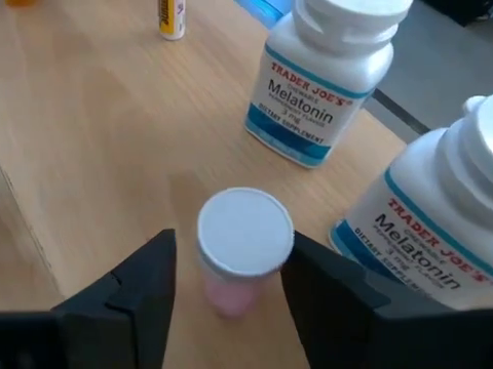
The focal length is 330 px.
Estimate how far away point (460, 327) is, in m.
0.040
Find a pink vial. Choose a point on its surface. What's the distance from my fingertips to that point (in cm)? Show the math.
Where the fingertips would meet: pixel (233, 240), depth ≈ 10.9 cm
Pink vial: pixel (244, 246), depth ≈ 8.8 cm
Ahead = object depth − fingertip depth = 8.8 − 10.9 = -2.1 cm
Right of the fingertips ≈ 0.1 cm
Down from the fingertips ≈ -0.2 cm
Straight-line distance = √(ahead² + right² + down²) = √((-2.1)² + 0.1² + (-0.2)²) = 2.1 cm
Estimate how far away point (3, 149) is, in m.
0.172
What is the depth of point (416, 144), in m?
0.108
